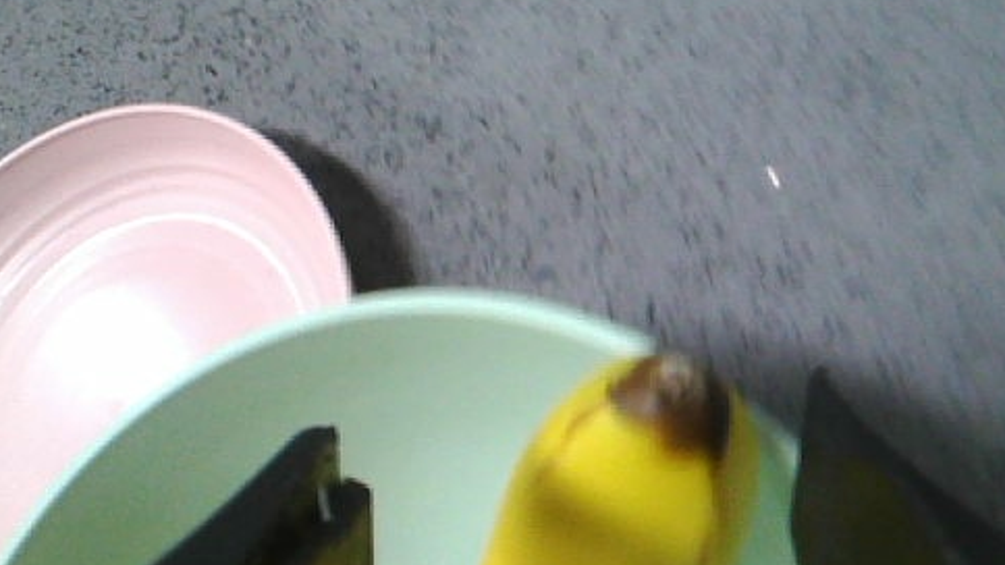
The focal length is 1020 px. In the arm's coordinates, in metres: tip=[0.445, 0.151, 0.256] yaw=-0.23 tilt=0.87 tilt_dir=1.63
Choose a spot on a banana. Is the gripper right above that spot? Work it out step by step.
Banana: at (628, 507)
Going straight down, the gripper lands at: (648, 534)
Offset right in the picture ≈ -0.002 m
Offset up in the picture ≈ 0.004 m
Picture right, in the arm's axes = (cos(yaw), sin(yaw)) = (cos(-0.23), sin(-0.23)) = (0.974, -0.228)
Picture up, in the arm's axes = (-sin(yaw), cos(yaw)) = (0.228, 0.974)
Move = offset right × picture right + offset up × picture up = -0.002 × (0.974, -0.228) + 0.004 × (0.228, 0.974) = (-0.001, 0.004) m
New position = tip + move = (0.445, 0.151) + (-0.001, 0.004) = (0.444, 0.155) m
Distance to move = √((-0.001)² + 0.004²) = 0.004 m
Lined up (within 0.02 m)? 0.004 < 0.02, so yes
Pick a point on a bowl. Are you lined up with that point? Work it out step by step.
Bowl: at (439, 383)
Going straight down, the gripper lands at: (648, 534)
Offset right in the picture ≈ -0.052 m
Offset up in the picture ≈ 0.038 m
Picture right, in the arm's axes = (cos(yaw), sin(yaw)) = (cos(-0.23), sin(-0.23)) = (0.974, -0.228)
Picture up, in the arm's axes = (-sin(yaw), cos(yaw)) = (0.228, 0.974)
Move = offset right × picture right + offset up × picture up = -0.052 × (0.974, -0.228) + 0.038 × (0.228, 0.974) = (-0.042, 0.049) m
New position = tip + move = (0.445, 0.151) + (-0.042, 0.049) = (0.403, 0.200) m
Distance to move = √((-0.042)² + 0.049²) = 0.065 m
Lined up (within 0.02 m)? 0.065 ≥ 0.02, so no
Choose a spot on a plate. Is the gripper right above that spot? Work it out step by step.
Plate: at (142, 233)
Going straight down, the gripper lands at: (648, 534)
Offset right in the picture ≈ -0.194 m
Offset up in the picture ≈ 0.124 m
Picture right, in the arm's axes = (cos(yaw), sin(yaw)) = (cos(-0.23), sin(-0.23)) = (0.974, -0.228)
Picture up, in the arm's axes = (-sin(yaw), cos(yaw)) = (0.228, 0.974)
Move = offset right × picture right + offset up × picture up = -0.194 × (0.974, -0.228) + 0.124 × (0.228, 0.974) = (-0.161, 0.165) m
New position = tip + move = (0.445, 0.151) + (-0.161, 0.165) = (0.284, 0.316) m
Distance to move = √((-0.161)² + 0.165²) = 0.231 m
Lined up (within 0.02 m)? 0.231 ≥ 0.02, so no
